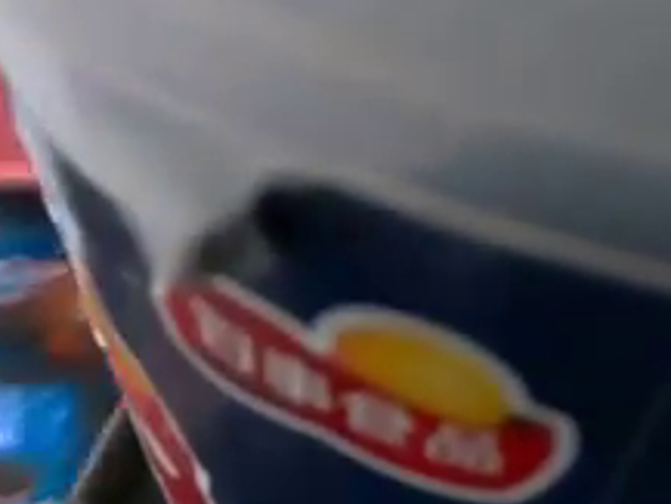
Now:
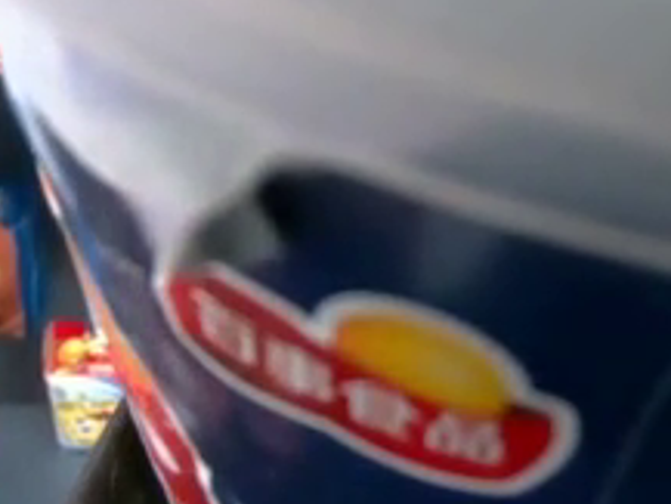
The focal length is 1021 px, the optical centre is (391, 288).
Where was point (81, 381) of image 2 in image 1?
hidden
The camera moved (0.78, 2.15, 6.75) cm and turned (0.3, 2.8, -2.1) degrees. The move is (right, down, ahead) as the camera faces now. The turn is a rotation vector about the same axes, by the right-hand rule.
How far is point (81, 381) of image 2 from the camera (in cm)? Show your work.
Match in image 1: hidden, so can't triangulate
Depth ≈ 57.0 cm
